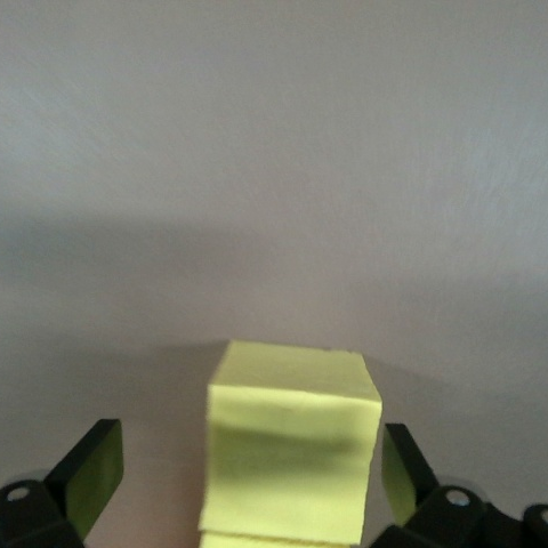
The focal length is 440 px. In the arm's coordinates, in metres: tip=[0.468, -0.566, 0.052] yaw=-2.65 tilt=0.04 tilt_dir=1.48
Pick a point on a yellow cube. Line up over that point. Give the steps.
Yellow cube: at (291, 441)
Where the gripper would land: (253, 446)
Gap right in the picture ≈ 0.014 m
Gap up in the picture ≈ 0.004 m
Picture right, in the arm's axes = (cos(yaw), sin(yaw)) = (cos(-2.65), sin(-2.65)) = (-0.882, -0.472)
Picture up, in the arm's axes = (-sin(yaw), cos(yaw)) = (0.472, -0.882)
Move = gap right × picture right + gap up × picture up = 0.014 × (-0.882, -0.472) + 0.004 × (0.472, -0.882) = (-0.010, -0.010) m
Goal = tip + move = (0.468, -0.566) + (-0.010, -0.010) = (0.458, -0.576) m
Distance to move = √((-0.010)² + (-0.010)²) = 0.014 m
Lined up already (within 0.02 m)? 0.014 < 0.02, so yes
